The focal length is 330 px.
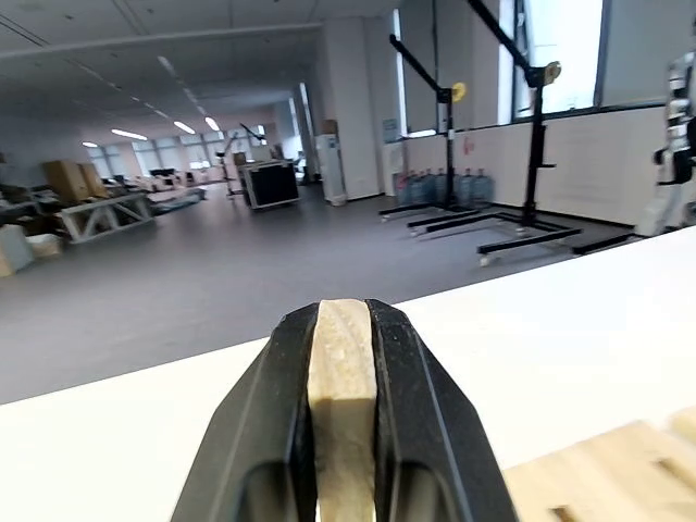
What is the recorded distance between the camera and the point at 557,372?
1.164 feet

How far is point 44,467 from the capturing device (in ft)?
1.102

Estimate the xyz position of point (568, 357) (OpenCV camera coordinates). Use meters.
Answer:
(0.248, 0.081, 0.372)

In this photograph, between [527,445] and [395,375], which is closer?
[395,375]

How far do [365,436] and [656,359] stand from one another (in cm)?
43.4

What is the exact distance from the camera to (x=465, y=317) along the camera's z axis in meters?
0.478

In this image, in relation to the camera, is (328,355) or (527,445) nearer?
(328,355)

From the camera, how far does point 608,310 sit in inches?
17.48

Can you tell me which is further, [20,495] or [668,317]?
[668,317]

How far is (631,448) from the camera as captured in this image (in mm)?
236

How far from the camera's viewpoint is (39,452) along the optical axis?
0.354 meters

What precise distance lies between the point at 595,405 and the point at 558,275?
30.3cm

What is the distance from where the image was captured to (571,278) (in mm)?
537

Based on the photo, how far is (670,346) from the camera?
0.363 metres

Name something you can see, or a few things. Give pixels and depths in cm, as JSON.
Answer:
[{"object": "short crossbar", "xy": [340, 413], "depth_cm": 6.2}]

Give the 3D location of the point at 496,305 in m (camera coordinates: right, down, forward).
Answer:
(0.224, 0.030, 0.498)

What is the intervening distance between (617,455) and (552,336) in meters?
0.194

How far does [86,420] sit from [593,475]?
51.1 centimetres
